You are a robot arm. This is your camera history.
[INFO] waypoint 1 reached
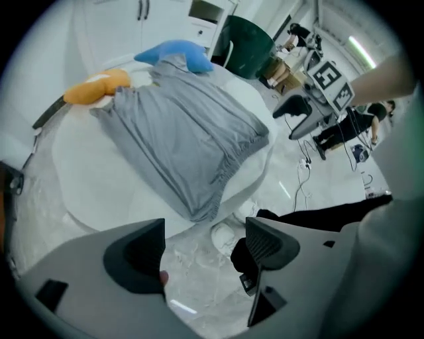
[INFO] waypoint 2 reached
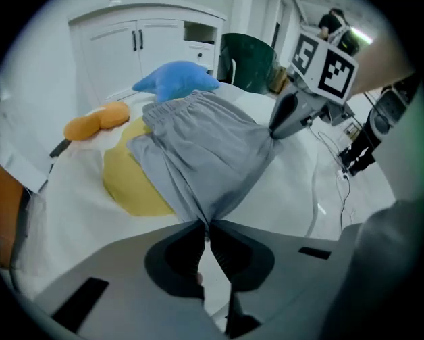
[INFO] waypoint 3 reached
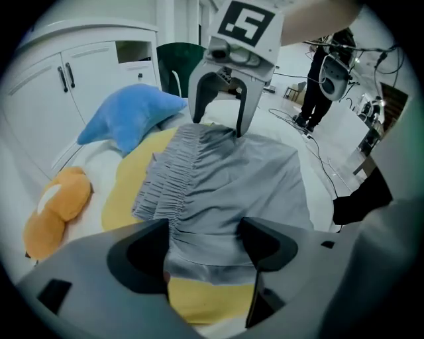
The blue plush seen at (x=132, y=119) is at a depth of 19.0 centimeters.
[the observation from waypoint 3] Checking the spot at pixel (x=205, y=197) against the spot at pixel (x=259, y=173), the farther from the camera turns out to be the spot at pixel (x=259, y=173).
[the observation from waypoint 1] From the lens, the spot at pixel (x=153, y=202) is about 17.6 centimeters away.
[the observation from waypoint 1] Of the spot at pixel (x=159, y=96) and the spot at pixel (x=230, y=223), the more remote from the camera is the spot at pixel (x=230, y=223).
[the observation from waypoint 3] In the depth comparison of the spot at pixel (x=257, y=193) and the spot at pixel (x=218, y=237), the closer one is the spot at pixel (x=218, y=237).
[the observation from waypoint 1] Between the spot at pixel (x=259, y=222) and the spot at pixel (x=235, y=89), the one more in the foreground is the spot at pixel (x=259, y=222).
